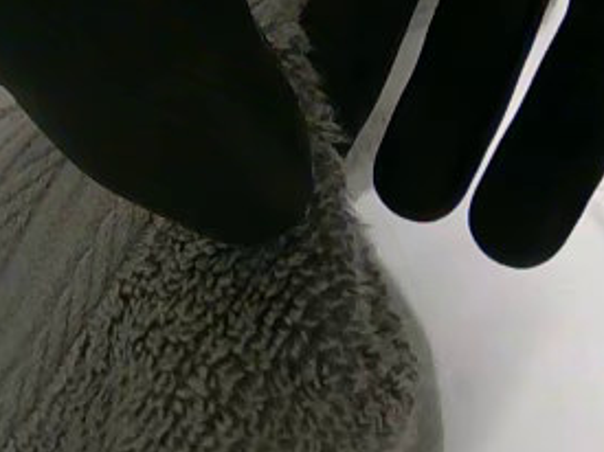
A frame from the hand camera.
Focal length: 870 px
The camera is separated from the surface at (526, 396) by 10.3 in.
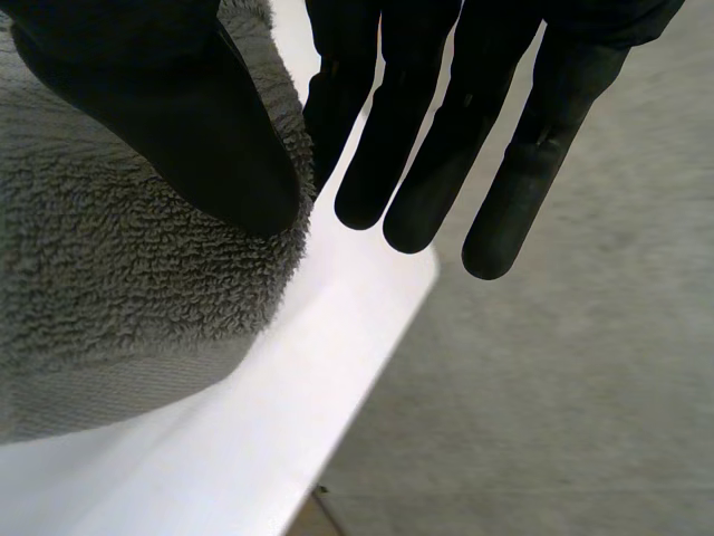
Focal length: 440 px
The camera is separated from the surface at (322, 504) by 50.1 in.
